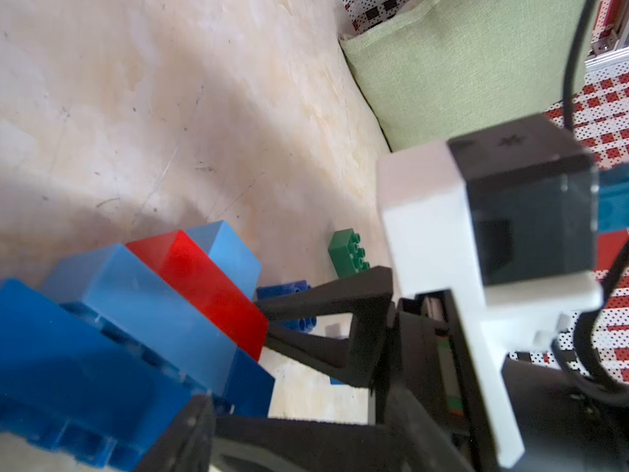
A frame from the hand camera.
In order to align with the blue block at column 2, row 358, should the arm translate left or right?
left
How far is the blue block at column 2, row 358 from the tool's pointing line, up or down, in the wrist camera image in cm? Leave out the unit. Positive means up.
3.0
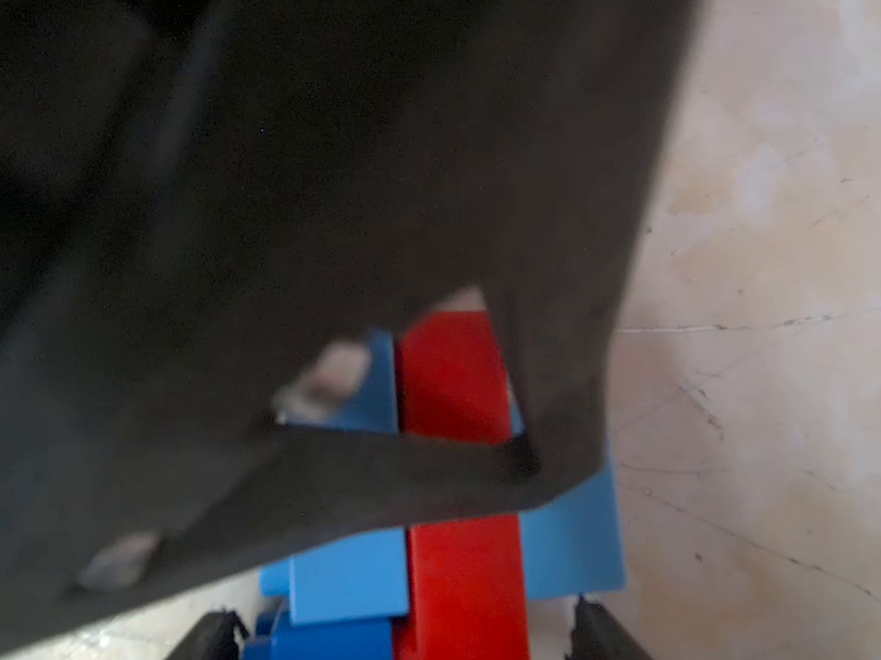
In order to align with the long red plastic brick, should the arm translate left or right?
right
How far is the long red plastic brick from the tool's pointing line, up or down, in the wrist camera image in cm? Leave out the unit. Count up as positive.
0.8
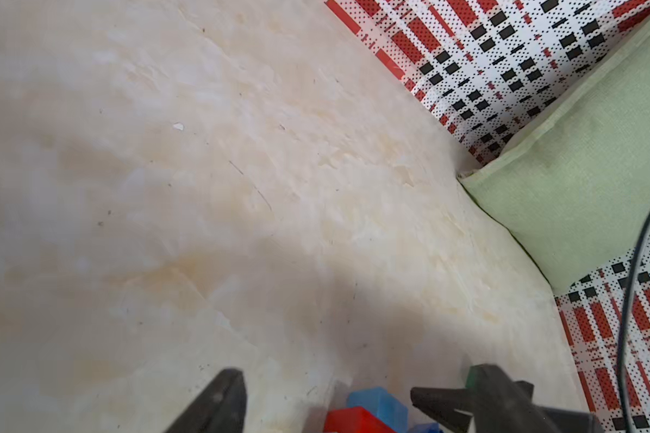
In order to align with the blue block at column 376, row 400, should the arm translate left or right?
right
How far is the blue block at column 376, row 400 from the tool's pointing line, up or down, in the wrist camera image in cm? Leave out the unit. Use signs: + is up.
-15.2
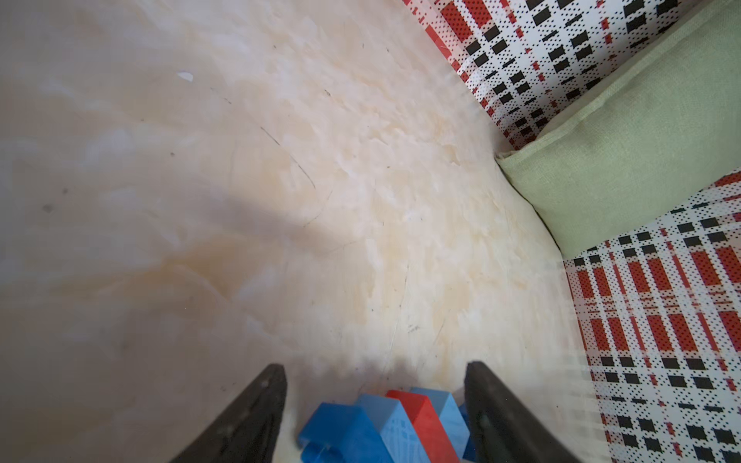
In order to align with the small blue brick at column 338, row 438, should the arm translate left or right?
left
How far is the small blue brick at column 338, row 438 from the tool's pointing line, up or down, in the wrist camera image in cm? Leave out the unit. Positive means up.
-4.1
